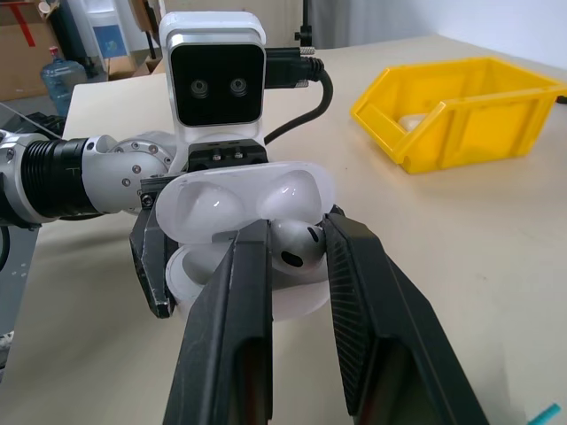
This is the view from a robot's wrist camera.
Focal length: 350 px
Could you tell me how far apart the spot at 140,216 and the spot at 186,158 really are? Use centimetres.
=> 4.4cm
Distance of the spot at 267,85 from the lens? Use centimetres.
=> 17.9cm
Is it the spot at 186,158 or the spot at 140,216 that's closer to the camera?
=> the spot at 140,216
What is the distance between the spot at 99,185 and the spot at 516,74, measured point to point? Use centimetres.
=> 44.9cm
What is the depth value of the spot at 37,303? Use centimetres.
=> 24.9cm
